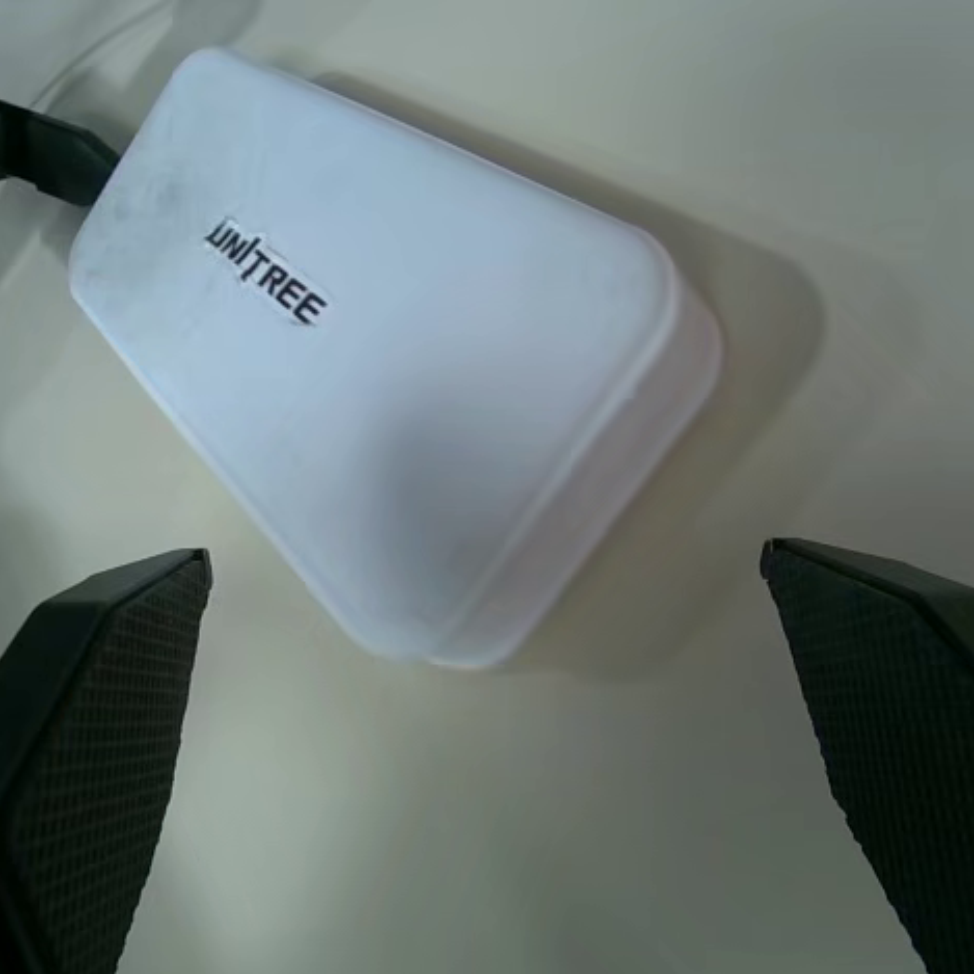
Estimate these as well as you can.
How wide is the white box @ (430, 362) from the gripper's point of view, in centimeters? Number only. 8.0
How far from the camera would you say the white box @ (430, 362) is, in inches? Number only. 5.6
